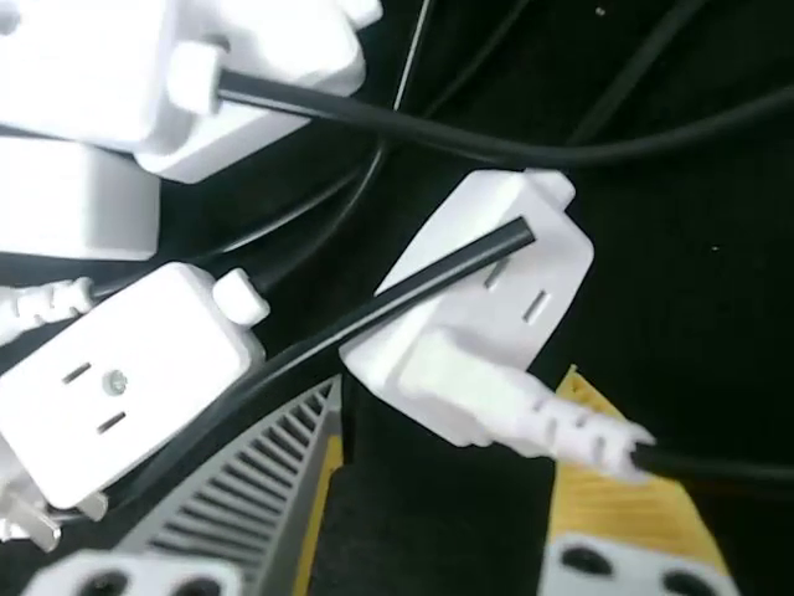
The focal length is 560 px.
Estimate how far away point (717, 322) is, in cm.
12.9
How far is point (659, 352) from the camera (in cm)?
13.0
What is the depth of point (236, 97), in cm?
10.9
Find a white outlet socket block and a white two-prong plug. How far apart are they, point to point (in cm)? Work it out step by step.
White outlet socket block: at (302, 42), depth ≈ 11.2 cm
White two-prong plug: at (448, 363), depth ≈ 9.7 cm
Gap in the image plane ≈ 6.7 cm
Depth gap = 11.2 − 9.7 = 1.5 cm
Straight-line distance = √(gap in the image plane² + depth gap²) = √(6.7² + 1.5²) = 6.9 cm
